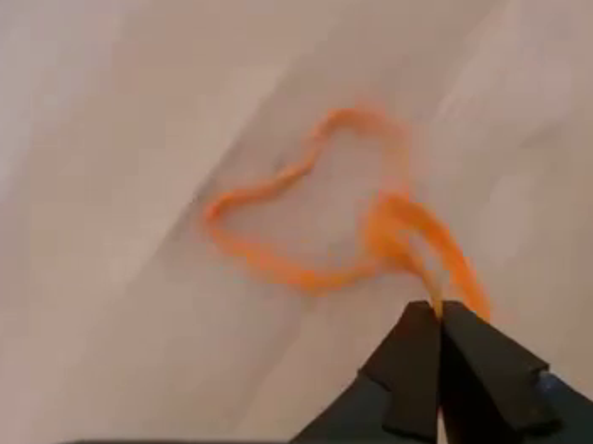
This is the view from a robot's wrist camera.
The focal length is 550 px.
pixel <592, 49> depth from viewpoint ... 0.176 metres
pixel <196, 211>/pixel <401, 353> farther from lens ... pixel <196, 211>
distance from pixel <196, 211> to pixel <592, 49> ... 0.142 metres
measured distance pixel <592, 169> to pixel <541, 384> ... 0.125 metres
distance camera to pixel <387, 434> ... 0.058 metres
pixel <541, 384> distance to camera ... 0.067 metres
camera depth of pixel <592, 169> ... 0.167 metres
